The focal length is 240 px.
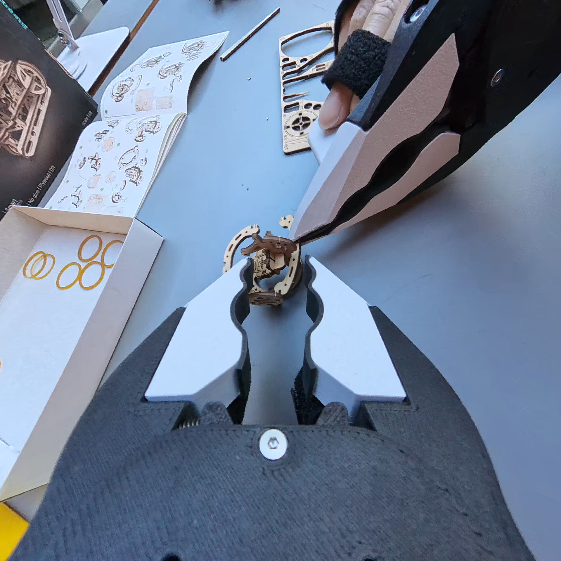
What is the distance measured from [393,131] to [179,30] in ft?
1.44

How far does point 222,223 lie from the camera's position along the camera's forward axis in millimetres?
198

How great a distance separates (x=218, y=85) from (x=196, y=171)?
12.5cm

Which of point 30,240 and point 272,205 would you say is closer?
point 272,205

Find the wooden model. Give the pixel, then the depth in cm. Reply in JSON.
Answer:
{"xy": [264, 263], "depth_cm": 14.1}

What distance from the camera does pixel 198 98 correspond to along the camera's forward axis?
27.3 cm

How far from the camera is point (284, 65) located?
0.812 feet

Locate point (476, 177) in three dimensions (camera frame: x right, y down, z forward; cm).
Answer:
(12.8, -6.7, 15.4)

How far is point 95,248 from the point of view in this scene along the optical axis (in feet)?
0.75

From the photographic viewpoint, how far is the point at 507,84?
0.11 m

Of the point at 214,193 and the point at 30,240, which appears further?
the point at 30,240

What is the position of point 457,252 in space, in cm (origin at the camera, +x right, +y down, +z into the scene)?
(10.6, -1.7, 14.1)

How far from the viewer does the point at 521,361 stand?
0.12 meters

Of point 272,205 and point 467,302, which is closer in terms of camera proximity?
point 467,302

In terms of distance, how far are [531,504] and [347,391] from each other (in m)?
0.11

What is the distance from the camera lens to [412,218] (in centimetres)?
15.6

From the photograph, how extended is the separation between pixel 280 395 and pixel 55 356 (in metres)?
0.20

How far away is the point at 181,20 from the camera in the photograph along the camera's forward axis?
1.182 ft
